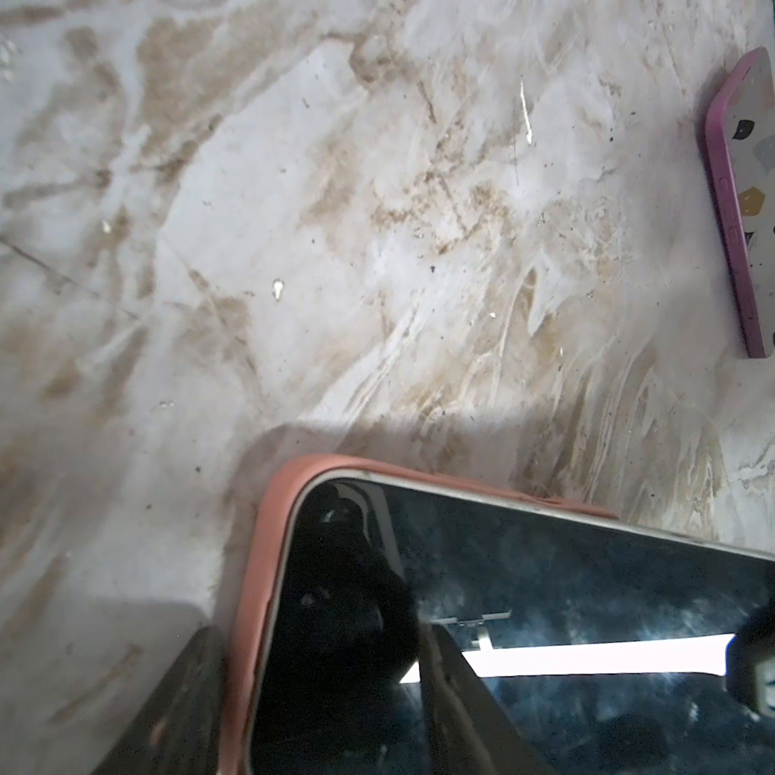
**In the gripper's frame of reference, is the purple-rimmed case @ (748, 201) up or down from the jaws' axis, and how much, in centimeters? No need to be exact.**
up 8

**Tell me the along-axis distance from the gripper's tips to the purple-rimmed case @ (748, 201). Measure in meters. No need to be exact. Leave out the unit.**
0.18

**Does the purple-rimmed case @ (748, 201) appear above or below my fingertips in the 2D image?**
above

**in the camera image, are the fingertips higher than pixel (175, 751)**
yes

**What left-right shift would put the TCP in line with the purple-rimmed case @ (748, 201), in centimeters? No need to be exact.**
right 22

